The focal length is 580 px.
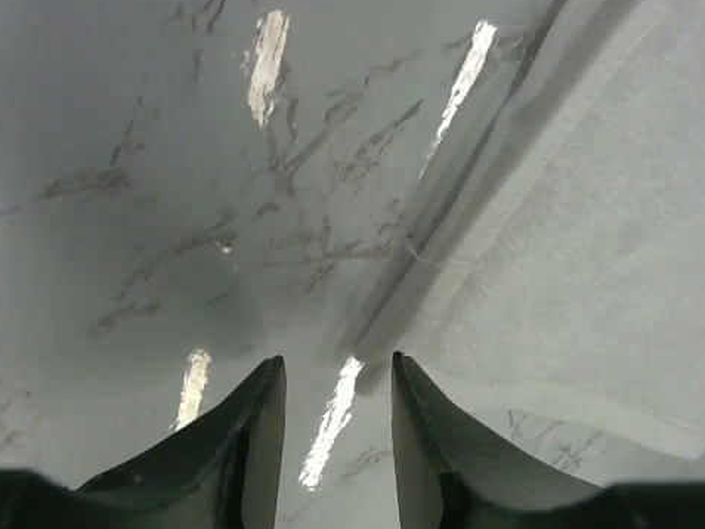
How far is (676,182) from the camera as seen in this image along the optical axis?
0.603 feet

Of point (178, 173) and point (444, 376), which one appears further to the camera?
point (444, 376)

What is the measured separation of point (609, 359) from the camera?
225mm

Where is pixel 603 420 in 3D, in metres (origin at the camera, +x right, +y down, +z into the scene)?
(0.114, 0.071, 0.261)

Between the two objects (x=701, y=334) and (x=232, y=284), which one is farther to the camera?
(x=701, y=334)

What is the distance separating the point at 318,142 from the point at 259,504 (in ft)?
0.252

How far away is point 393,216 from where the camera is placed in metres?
0.150

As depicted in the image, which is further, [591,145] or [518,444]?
[518,444]

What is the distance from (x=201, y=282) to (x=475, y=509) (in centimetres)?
9.3

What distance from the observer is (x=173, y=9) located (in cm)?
10.4

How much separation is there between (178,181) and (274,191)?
21 mm

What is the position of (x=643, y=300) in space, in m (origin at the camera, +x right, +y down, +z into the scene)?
(0.105, 0.013, 0.209)

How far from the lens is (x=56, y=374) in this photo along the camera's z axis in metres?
0.134

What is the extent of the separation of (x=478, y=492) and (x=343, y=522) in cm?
17.4

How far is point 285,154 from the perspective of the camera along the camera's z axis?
128 millimetres

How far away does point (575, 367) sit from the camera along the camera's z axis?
0.219m

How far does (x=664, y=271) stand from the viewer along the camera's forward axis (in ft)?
0.670

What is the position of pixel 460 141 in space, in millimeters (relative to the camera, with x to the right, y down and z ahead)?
(27, -30, 145)

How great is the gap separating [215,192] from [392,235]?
4.9 centimetres

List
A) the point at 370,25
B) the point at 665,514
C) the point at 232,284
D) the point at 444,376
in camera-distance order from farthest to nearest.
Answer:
the point at 444,376 > the point at 232,284 > the point at 370,25 > the point at 665,514

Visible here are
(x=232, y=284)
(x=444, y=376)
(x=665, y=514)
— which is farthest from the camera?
(x=444, y=376)

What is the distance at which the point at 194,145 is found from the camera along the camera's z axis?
0.119m
